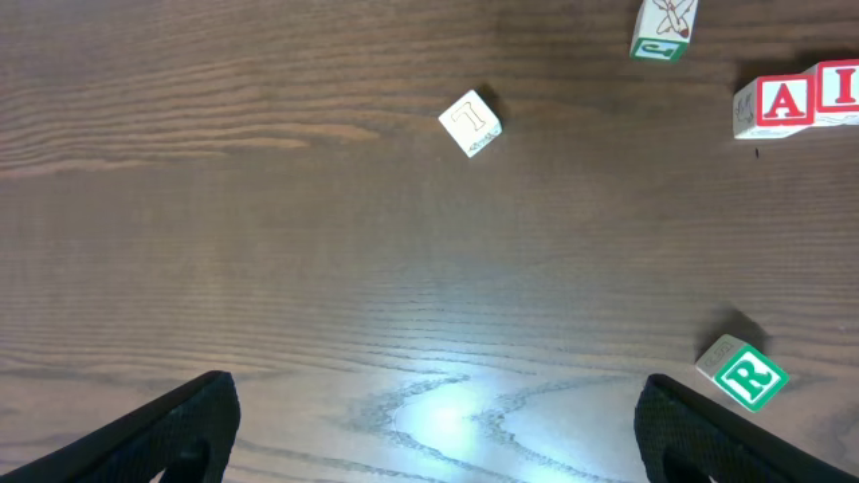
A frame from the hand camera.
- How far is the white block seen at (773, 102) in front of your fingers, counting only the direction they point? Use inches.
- 7.4 inches.
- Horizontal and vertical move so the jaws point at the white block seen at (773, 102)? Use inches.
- 7.7 inches right / 1.4 inches up.
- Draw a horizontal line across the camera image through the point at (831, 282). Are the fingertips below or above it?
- Below.
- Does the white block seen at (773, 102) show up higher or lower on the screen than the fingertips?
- Higher.
